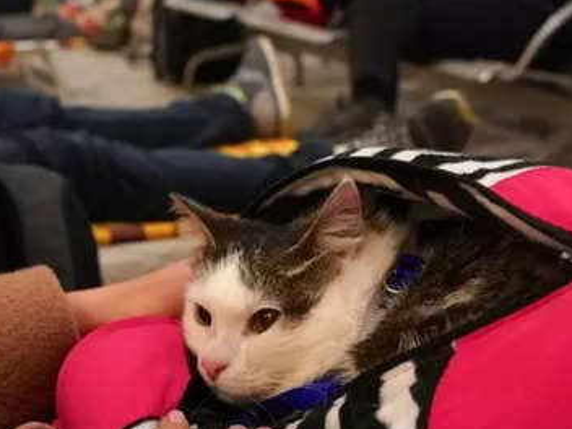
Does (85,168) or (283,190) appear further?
(85,168)

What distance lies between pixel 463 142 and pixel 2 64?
8.62ft

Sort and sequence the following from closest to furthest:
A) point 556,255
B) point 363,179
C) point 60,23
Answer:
point 556,255
point 363,179
point 60,23

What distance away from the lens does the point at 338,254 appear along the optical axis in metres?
0.85

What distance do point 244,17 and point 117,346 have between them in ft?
8.66

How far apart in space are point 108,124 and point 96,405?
54.9 inches

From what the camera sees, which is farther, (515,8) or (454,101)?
(515,8)

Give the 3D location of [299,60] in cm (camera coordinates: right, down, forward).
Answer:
(6, -70, 395)

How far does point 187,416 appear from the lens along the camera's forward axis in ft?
2.54

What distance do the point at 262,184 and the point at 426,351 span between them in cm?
115

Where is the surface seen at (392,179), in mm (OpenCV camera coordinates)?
(96, -32, 791)

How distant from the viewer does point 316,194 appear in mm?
932

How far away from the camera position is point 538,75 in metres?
2.54

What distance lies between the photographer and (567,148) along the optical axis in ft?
9.37

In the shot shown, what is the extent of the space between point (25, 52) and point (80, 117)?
2.01 metres

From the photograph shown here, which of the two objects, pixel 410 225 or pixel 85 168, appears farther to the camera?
pixel 85 168

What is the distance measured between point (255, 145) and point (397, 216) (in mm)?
1338

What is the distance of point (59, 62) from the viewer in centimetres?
456

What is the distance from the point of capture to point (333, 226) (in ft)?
2.70

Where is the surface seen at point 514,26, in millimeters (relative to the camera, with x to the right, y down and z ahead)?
(662, -547, 2546)

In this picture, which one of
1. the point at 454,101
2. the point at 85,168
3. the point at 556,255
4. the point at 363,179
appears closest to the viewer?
the point at 556,255

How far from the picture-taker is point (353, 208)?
31.8 inches

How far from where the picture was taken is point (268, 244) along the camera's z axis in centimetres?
88
